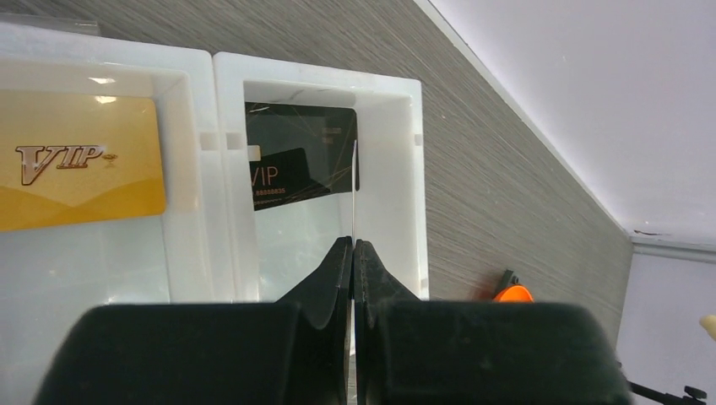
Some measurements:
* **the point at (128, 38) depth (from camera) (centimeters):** 18.9
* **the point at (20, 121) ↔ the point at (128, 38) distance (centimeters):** 7.3
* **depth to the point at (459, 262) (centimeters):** 38.0
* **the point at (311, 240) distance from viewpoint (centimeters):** 26.1
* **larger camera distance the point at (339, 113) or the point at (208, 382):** point at (339, 113)
